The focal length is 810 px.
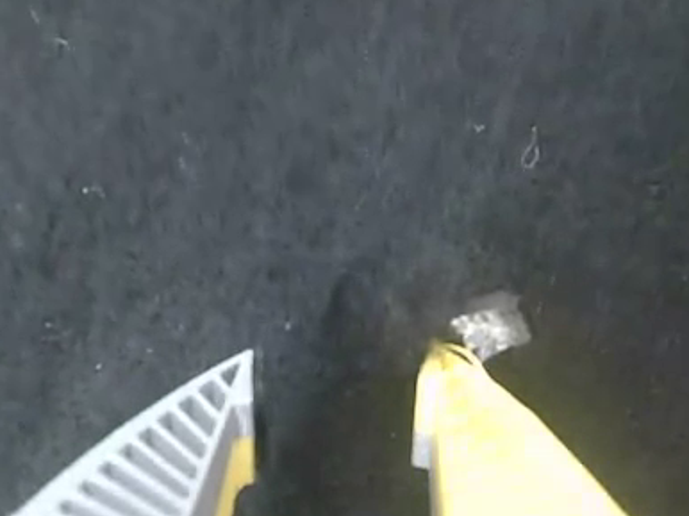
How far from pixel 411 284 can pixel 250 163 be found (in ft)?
0.116

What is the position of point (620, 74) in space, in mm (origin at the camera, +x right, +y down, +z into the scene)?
(49, -33, 149)

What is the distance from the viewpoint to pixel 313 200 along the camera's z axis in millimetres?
142

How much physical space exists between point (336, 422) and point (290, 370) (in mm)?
12

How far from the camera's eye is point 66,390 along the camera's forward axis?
0.447 feet

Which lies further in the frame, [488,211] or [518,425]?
[488,211]

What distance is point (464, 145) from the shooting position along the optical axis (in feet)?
0.478

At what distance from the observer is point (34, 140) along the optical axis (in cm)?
13.8

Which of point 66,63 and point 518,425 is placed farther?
point 66,63

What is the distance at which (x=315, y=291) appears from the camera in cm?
14.2

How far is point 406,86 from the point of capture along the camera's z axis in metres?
0.145

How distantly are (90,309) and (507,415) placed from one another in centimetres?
7.2

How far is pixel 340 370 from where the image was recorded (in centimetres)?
14.2

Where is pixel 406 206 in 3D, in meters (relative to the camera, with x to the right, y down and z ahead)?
(0.011, -0.009, 0.144)

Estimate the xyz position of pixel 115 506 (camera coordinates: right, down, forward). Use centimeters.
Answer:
(-2.7, 2.9, 9.3)

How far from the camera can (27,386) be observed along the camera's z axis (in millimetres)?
135

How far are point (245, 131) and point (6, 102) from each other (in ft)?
0.136

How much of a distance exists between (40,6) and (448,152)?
0.076 meters

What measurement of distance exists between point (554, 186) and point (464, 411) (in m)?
0.051

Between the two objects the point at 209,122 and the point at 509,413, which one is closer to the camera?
the point at 509,413

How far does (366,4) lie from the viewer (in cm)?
14.5
